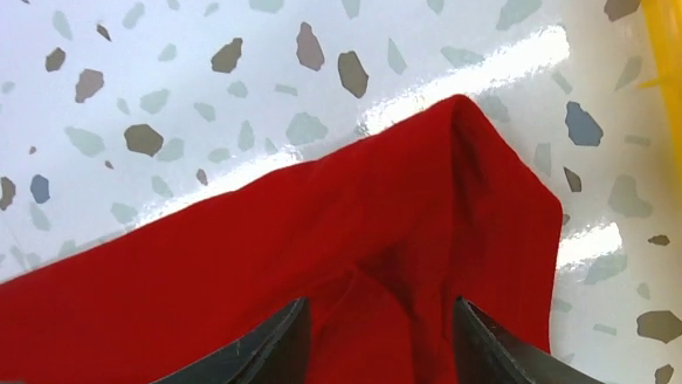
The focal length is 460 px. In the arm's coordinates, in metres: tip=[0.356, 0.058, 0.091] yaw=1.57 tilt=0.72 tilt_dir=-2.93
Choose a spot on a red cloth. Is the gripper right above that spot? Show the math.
Red cloth: pixel (425, 214)
Where the gripper would land: (404, 271)
Error right in the picture: about 0.010 m
Error up in the picture: about 0.026 m
Picture right, in the arm's axes = (cos(yaw), sin(yaw)) = (cos(1.57), sin(1.57)) = (0.001, 1.000)
Picture up, in the arm's axes = (-sin(yaw), cos(yaw)) = (-1.000, 0.001)
Move = error right * picture right + error up * picture up = 0.010 * (0.001, 1.000) + 0.026 * (-1.000, 0.001) = (-0.026, 0.010) m
Target = tip + move = (0.356, 0.058) + (-0.026, 0.010) = (0.330, 0.068) m
Length of the move = sqrt((-0.026)^2 + 0.010^2) = 0.028 m
Lined up (within 0.02 m)? 0.028 >= 0.02, so no
